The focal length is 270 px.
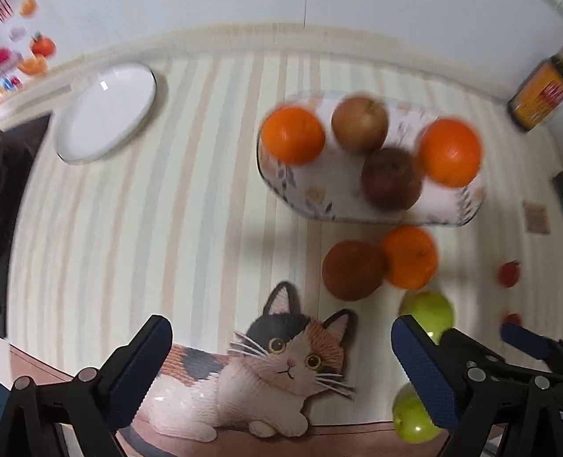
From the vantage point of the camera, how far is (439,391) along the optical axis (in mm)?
62

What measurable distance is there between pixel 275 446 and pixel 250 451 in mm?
28

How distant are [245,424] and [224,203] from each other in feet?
0.762

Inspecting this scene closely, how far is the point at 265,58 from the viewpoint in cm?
34.2

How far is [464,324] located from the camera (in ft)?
0.804

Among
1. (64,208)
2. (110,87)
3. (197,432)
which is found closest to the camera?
(197,432)

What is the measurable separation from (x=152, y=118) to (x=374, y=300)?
351 millimetres

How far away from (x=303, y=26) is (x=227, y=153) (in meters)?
0.221

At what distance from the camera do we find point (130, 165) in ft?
0.965

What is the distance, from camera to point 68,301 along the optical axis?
248 mm

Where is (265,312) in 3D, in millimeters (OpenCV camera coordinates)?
(-15, 81, 251)

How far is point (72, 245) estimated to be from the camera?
26.6cm

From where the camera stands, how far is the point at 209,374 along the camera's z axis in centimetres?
23.3

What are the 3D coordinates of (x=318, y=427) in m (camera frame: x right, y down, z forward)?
(0.037, 0.200, 0.218)

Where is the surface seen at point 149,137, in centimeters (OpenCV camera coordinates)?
(-16.8, -11.8, 30.5)

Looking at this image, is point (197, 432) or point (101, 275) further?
point (101, 275)

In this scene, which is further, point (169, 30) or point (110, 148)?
point (169, 30)

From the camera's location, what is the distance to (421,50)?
0.306 m

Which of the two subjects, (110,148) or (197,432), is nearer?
(197,432)

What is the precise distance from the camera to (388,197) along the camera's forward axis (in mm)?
236

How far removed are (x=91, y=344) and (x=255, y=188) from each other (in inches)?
10.42

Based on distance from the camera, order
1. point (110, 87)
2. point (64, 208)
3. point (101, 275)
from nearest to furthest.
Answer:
point (101, 275), point (64, 208), point (110, 87)

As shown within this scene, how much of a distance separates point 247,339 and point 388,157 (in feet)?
0.710
